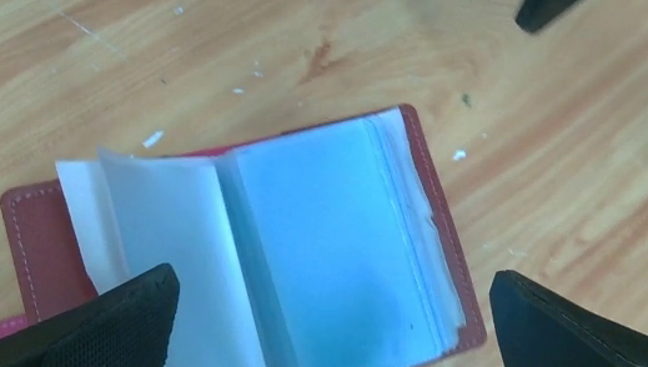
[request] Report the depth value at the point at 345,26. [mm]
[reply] approximately 233mm
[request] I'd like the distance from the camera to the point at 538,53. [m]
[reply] approximately 0.250m
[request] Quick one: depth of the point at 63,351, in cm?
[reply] approximately 8.9cm
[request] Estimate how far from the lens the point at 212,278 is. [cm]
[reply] approximately 18.4cm
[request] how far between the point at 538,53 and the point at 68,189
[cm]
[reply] approximately 20.6cm
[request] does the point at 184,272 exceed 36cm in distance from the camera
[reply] no
